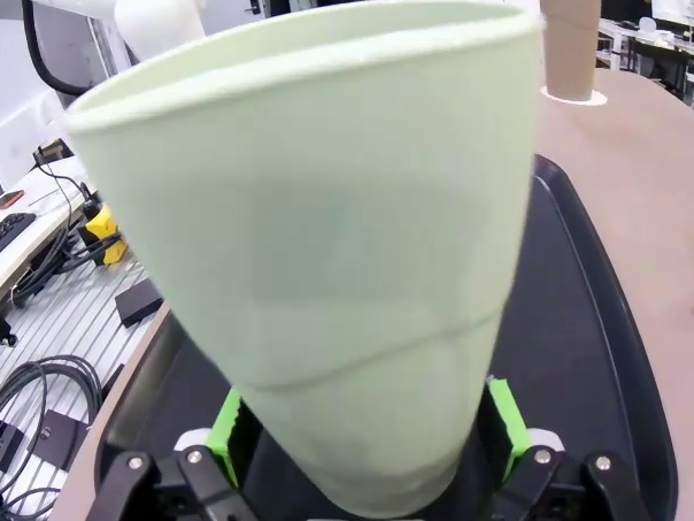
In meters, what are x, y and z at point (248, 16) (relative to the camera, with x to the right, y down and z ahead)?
(-0.888, -2.212, 3.237)

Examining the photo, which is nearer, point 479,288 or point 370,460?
point 479,288

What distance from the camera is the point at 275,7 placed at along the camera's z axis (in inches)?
125.43

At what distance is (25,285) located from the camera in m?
0.533

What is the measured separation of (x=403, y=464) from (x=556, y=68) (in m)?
0.539

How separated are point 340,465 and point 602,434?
0.128 m

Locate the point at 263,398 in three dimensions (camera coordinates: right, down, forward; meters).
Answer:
(-0.016, 0.027, 0.077)

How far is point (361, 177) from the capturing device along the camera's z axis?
0.045 metres

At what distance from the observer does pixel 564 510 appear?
82 mm

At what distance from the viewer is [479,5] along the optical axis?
6.7 centimetres

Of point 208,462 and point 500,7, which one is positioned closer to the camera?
point 500,7

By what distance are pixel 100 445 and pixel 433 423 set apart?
17.7 centimetres

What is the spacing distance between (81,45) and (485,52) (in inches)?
154.25

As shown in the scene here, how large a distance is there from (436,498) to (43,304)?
0.688m

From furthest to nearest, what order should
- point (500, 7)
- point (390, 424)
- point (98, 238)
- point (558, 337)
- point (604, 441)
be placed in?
point (98, 238) > point (558, 337) > point (604, 441) > point (390, 424) > point (500, 7)

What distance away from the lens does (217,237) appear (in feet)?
0.165

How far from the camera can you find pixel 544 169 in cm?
30.8

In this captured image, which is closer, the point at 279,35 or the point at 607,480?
the point at 607,480

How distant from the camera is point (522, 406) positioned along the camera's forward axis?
0.552 ft

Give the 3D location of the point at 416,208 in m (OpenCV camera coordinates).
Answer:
(0.008, -0.006, 0.049)

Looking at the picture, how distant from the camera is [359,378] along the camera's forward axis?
69mm

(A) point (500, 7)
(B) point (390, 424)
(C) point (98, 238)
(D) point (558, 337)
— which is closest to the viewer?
(A) point (500, 7)

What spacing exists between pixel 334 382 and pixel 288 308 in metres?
0.019
